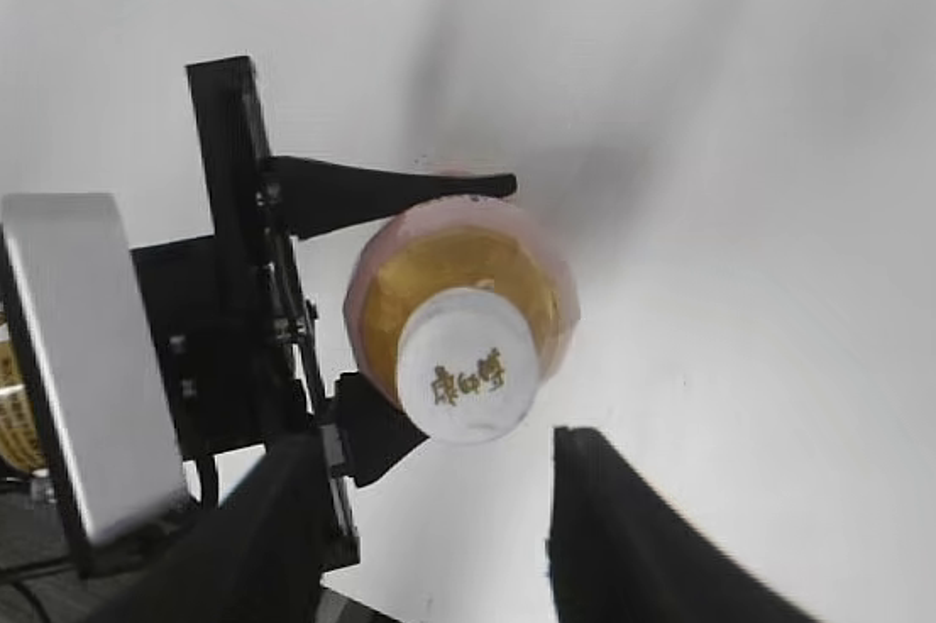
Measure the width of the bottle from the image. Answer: 6.3 centimeters
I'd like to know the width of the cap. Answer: 3.1 centimeters
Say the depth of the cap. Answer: 17.6 centimeters
